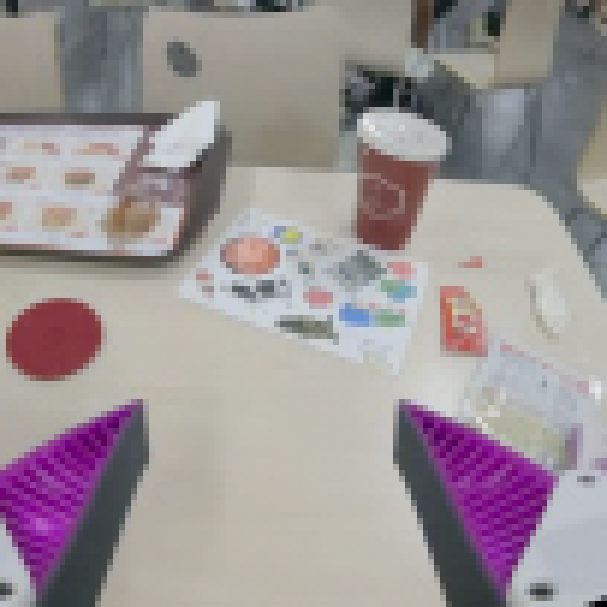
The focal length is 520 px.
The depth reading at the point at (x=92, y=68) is 110.0 inches.
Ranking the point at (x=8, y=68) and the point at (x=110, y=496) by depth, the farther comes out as the point at (x=8, y=68).
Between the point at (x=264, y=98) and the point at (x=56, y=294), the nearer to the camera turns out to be the point at (x=56, y=294).
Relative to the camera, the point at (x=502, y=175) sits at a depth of 92.3 inches.
